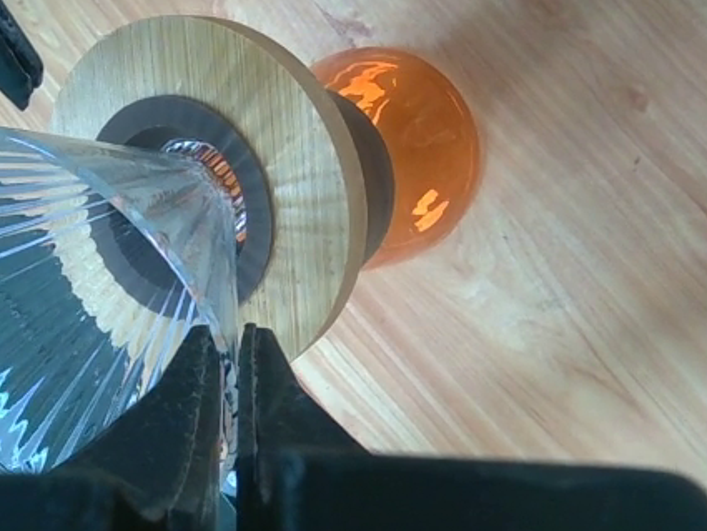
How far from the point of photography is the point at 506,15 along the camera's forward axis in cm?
27.8

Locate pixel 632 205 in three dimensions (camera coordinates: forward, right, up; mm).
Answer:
(280, 100, 22)

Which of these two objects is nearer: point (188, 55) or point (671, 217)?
point (188, 55)

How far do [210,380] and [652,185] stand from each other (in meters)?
0.216

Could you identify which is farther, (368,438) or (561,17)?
(368,438)

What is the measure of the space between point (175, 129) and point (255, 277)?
39 millimetres

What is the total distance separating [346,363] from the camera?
13.69 inches

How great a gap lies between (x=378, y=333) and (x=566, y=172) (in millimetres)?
108

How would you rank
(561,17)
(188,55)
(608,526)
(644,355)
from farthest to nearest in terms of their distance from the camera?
(644,355) > (561,17) > (188,55) > (608,526)

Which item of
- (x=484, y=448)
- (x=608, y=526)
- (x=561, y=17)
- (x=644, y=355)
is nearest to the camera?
(x=608, y=526)

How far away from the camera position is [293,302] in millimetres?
162

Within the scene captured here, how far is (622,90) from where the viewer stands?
0.888 feet

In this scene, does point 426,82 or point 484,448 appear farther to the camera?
point 484,448

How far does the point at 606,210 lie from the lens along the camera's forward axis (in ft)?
0.933

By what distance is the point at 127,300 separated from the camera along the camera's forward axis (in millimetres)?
164

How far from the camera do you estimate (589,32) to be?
269 mm

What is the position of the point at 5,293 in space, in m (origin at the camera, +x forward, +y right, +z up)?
(0.159, -0.083, -0.007)

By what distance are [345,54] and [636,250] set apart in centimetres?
13.5

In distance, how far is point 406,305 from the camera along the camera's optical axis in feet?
1.071

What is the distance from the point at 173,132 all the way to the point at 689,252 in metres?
0.199

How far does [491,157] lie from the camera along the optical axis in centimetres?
29.4

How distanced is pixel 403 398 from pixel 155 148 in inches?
8.27

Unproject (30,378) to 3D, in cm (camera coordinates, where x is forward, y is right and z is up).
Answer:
(15.9, -7.6, -2.7)
